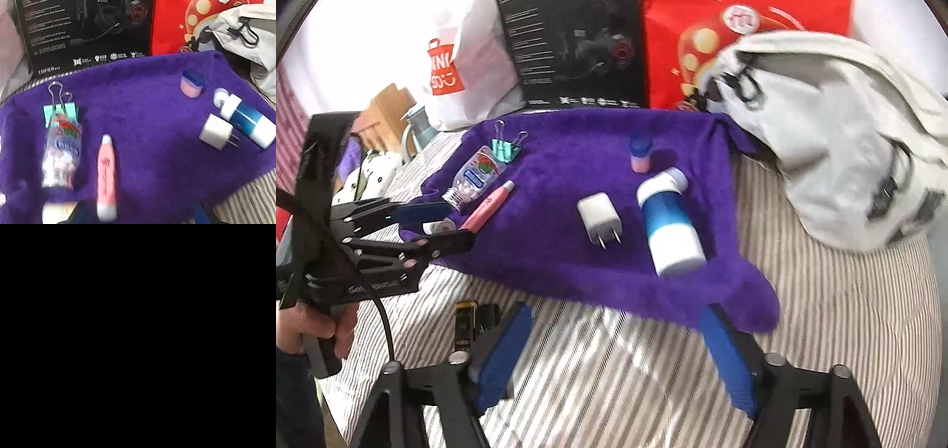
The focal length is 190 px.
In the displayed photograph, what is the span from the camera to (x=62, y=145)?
15.6cm

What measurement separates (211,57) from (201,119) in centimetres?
13.1

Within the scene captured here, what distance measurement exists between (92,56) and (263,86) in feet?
1.006

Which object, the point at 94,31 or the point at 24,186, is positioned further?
the point at 94,31

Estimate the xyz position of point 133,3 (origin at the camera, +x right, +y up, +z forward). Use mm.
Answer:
(-8, 175, 258)

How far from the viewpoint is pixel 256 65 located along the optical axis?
280 millimetres

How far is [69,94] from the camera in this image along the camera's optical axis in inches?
9.54

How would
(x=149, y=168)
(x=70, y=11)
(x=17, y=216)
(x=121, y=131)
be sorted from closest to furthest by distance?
(x=17, y=216) → (x=149, y=168) → (x=121, y=131) → (x=70, y=11)

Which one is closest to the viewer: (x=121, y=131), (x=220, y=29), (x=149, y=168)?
(x=149, y=168)

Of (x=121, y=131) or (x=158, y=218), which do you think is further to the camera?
(x=121, y=131)

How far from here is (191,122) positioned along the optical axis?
0.224 m

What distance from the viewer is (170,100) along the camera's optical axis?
251mm

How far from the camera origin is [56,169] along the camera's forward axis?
0.468 feet

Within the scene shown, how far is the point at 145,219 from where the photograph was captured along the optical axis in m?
0.111

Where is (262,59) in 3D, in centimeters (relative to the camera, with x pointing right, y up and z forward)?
(18.6, 9.3, 23.4)

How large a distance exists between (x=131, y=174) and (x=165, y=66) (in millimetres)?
182

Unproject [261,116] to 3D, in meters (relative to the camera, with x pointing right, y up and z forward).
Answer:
(0.151, 0.003, 0.194)

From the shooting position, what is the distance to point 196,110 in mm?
241

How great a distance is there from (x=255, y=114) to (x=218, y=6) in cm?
19.6

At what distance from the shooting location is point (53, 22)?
24.3cm

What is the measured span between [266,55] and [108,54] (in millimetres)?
258

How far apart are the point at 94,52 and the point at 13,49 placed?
138 millimetres
